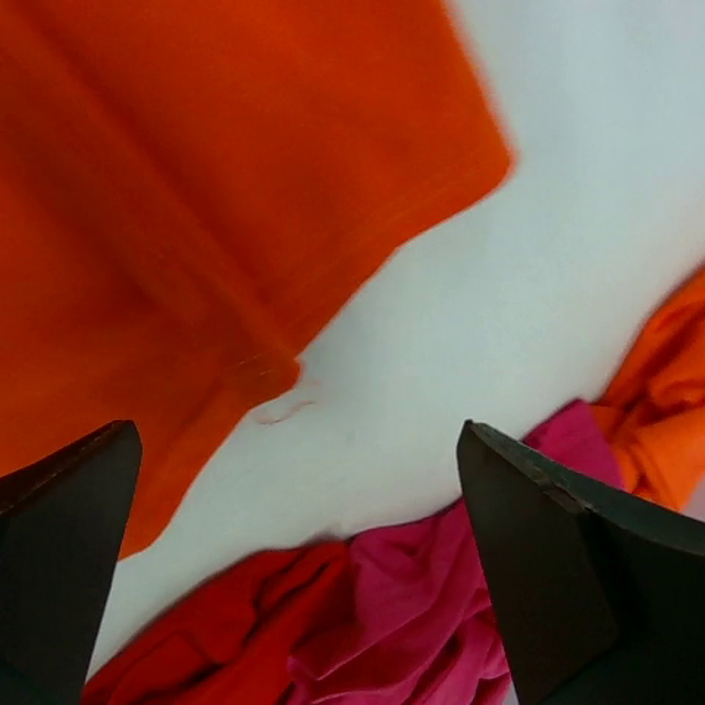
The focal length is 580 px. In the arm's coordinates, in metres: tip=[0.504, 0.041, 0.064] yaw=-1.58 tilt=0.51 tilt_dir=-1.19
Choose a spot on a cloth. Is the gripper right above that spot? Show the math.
Cloth: at (673, 410)
Where the gripper would land: (220, 324)
Gap right in the picture ≈ 0.237 m
Gap up in the picture ≈ -0.113 m
Picture right, in the arm's axes = (cos(yaw), sin(yaw)) = (cos(-1.58), sin(-1.58)) = (-0.009, -1.000)
Picture up, in the arm's axes = (-sin(yaw), cos(yaw)) = (1.000, -0.009)
Move = gap right * picture right + gap up * picture up = 0.237 * (-0.009, -1.000) + (-0.113) * (1.000, -0.009) = (-0.115, -0.236) m
Goal = tip + move = (0.504, 0.041) + (-0.115, -0.236) = (0.389, -0.195) m
Length of the move = sqrt((-0.115)^2 + (-0.236)^2) = 0.263 m
Lined up (within 0.02 m)? 0.263 >= 0.02, so no
